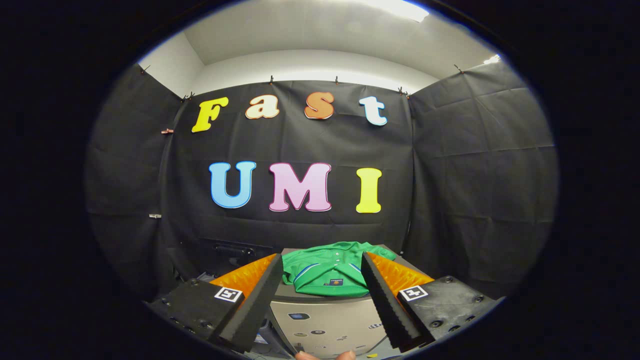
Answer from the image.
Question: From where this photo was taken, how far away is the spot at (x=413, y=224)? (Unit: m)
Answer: Somewhere near 0.879 meters.

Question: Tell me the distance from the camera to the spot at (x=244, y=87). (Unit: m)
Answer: It's about 0.928 meters away.

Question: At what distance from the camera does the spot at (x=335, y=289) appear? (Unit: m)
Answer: Around 0.261 meters.

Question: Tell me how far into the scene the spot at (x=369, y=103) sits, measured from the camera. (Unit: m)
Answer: It's about 0.971 meters away.

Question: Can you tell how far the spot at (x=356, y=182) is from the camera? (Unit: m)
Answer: I'd say 0.921 meters.

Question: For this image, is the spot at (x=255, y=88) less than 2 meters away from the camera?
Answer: Yes.

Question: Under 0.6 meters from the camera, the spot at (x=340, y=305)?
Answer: Yes.

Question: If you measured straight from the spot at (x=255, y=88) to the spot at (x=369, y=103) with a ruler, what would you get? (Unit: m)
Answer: The distance is about 0.854 meters.

